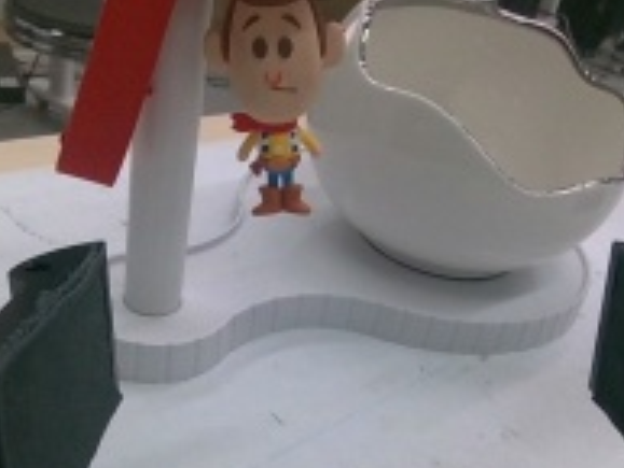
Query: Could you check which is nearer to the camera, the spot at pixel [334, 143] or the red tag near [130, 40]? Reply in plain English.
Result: The red tag near [130, 40] is closer.
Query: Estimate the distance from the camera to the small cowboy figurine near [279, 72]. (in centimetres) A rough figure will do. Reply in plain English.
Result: Maybe 18cm.
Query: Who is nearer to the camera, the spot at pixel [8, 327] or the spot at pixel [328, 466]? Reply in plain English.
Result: That's the spot at pixel [8, 327].
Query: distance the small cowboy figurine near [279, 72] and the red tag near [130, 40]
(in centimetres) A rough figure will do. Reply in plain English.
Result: Looks like 4cm.
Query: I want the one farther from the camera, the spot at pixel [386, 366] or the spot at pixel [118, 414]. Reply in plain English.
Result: Probably the spot at pixel [386, 366].
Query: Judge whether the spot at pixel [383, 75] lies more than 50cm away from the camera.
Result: no
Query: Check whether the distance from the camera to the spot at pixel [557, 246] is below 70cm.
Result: yes
